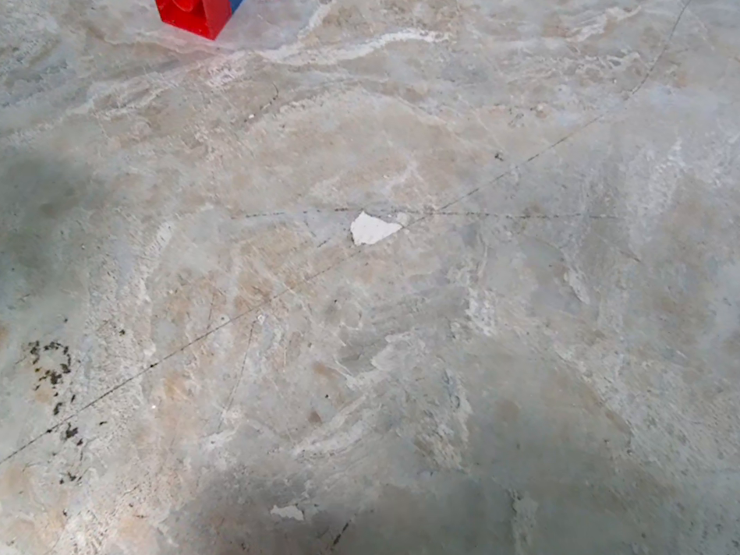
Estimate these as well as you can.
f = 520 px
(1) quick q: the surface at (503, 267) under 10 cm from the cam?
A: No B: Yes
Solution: A
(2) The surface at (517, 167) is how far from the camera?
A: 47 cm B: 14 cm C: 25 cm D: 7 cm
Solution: C
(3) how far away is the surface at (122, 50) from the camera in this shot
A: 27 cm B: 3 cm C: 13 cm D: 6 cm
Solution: A
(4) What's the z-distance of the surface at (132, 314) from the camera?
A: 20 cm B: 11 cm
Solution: A
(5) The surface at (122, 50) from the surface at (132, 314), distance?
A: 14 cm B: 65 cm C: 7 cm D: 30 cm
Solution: A
